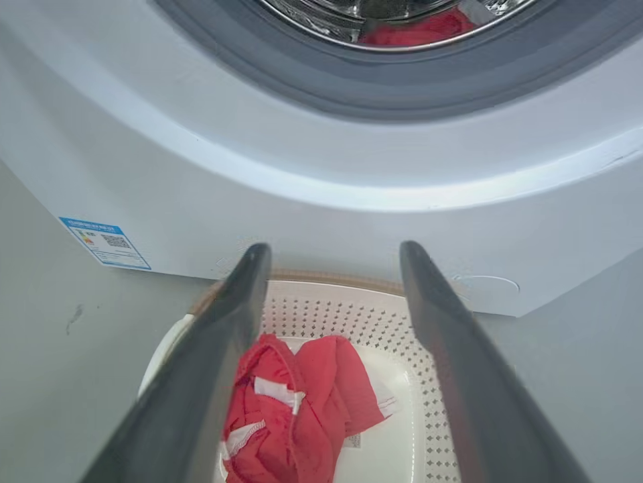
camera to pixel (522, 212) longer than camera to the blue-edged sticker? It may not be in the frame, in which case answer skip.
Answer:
No
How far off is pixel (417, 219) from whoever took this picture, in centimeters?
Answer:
30.2
